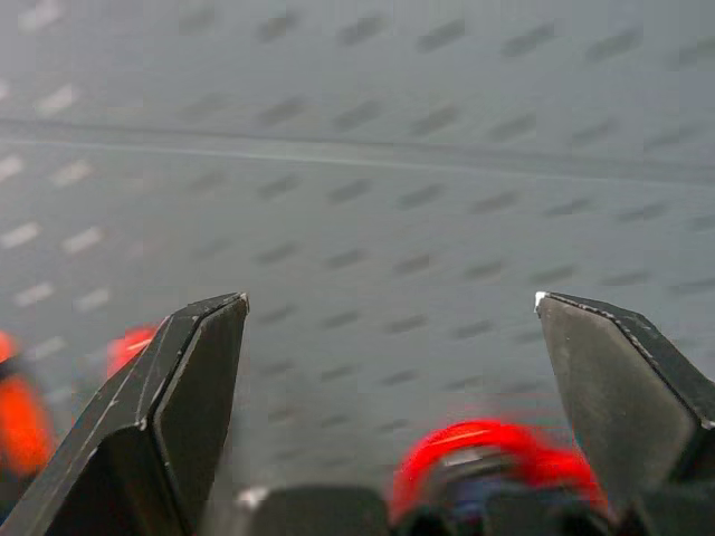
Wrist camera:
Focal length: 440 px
Estimate the distance from the camera to the spot at pixel (37, 97). Give it in inches. Tell me briefly.
Answer: Roughly 5.5 inches.
Estimate the distance from the camera to the spot at pixel (702, 478). Give it in inches. Tell me briefly.
Answer: 2.4 inches from the camera.
How far does the spot at pixel (255, 245) lie from the point of view of this shot? Give it in inches. Tell me briefly.
Answer: Close to 6.1 inches.
